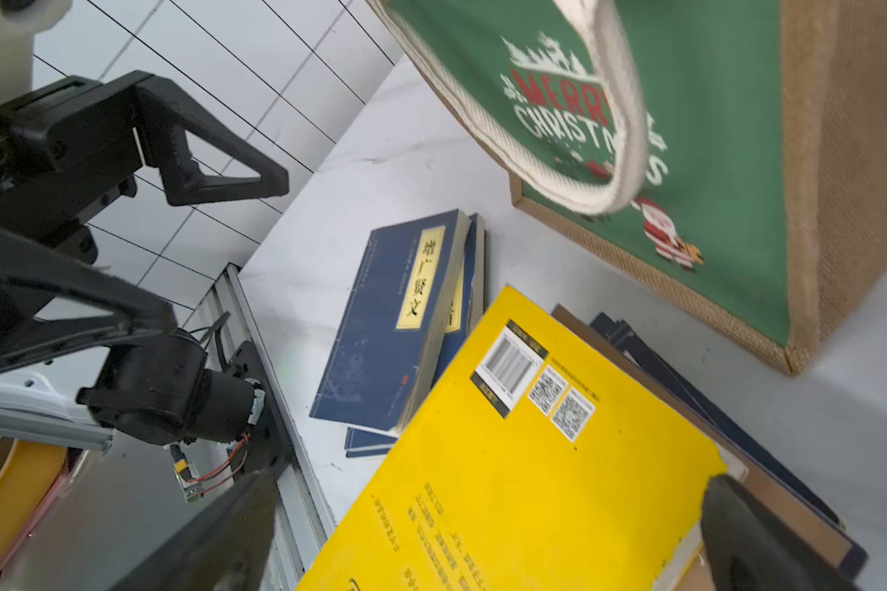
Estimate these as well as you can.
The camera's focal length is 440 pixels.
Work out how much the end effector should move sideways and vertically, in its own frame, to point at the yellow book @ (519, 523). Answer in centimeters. To center the yellow book @ (519, 523) on the tool axis, the gripper moves 1.3 cm right and 9.9 cm down.
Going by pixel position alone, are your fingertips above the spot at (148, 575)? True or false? True.
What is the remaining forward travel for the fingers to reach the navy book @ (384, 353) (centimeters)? 23.1 cm more.
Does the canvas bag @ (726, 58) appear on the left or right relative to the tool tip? My answer: right.
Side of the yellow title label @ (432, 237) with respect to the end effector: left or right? Left.
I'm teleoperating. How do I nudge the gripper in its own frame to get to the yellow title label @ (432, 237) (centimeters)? It's 5.3 cm left, 8.3 cm down and 30.2 cm forward in the gripper's frame.
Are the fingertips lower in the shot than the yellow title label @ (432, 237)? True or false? True.
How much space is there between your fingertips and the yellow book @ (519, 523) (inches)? 4.6 in, roughly.
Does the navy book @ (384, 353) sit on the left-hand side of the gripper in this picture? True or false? True.
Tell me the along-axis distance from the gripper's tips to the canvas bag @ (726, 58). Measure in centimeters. Around 7.2 cm forward.
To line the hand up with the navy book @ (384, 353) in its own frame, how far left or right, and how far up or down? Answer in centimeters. The sideways and vertical offset from the gripper's axis to the navy book @ (384, 353) is 8.9 cm left and 15.2 cm down.
